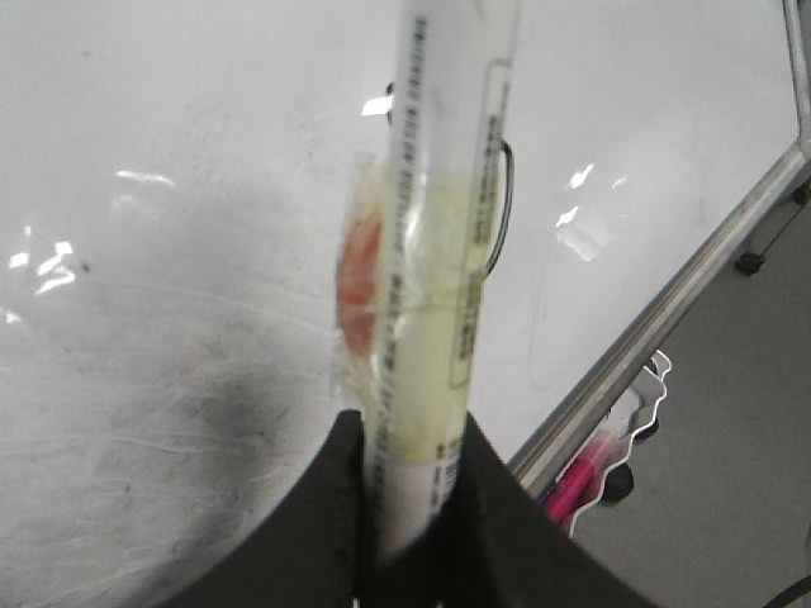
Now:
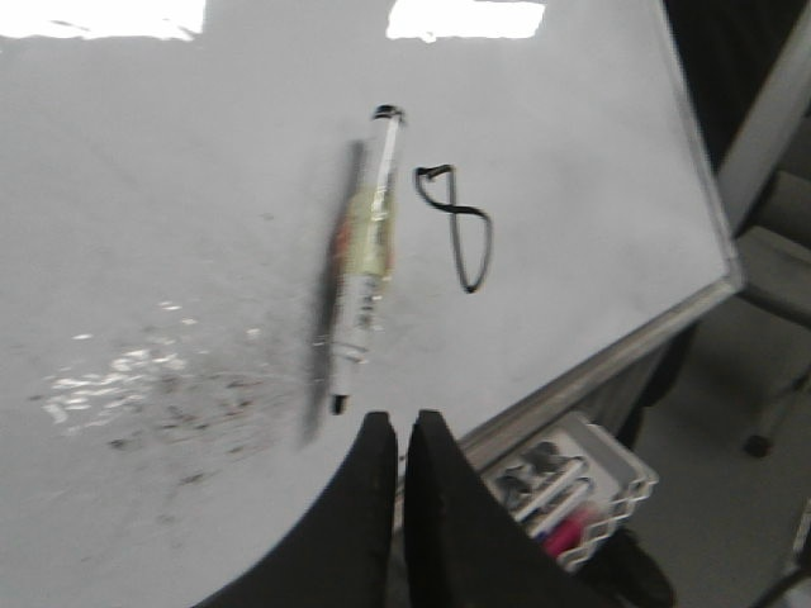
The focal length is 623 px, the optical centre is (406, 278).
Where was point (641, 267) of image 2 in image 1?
[707, 160]
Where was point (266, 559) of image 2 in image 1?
on the gripper
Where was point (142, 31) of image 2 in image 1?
out of view
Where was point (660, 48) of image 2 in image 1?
out of view
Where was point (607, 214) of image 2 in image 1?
[671, 90]
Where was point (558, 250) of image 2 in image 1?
[604, 166]
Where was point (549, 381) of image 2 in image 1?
[588, 367]
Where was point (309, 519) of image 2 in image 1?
on the gripper
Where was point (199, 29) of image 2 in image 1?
out of view
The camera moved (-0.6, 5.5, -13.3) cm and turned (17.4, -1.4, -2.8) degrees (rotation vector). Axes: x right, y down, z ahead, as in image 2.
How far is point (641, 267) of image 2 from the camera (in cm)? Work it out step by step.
Same point in image 1: (707, 160)
Lens distortion: small
With the camera's turn undone = (707, 160) rotated by (-17.4, 1.4, 2.8) degrees = (725, 366)
Shift in y = 366 - 267 = 99 px
Pixels from centre = 366 - 278 = 88 px
Depth = (focal length * move down - pixels from centre * move ahead) / shift = (623 * 5.5 - 88 * (-13.3)) / 99 = (3426.5 - (-1170.4)) / 99 = 4596.9 / 99 = 46.4 cm
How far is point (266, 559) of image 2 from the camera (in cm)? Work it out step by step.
Same point in image 1: it moves with the camera, so can't triangulate
Estimated depth ≈ 7.0 cm
